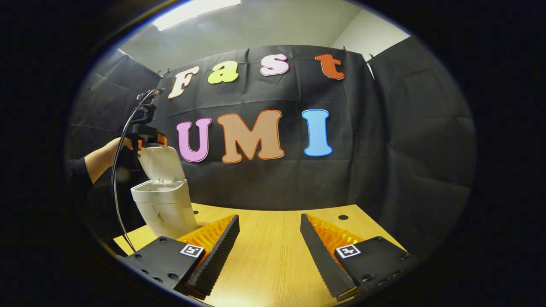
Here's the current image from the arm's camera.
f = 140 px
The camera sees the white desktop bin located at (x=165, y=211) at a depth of 304 millimetres.
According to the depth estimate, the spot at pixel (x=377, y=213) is 689 millimetres from the camera.
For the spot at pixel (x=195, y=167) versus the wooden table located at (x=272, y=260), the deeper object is the spot at pixel (x=195, y=167).
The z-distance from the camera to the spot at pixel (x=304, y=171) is 730 millimetres.
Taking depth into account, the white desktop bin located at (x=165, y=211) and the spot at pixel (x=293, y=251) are 460 millimetres apart.
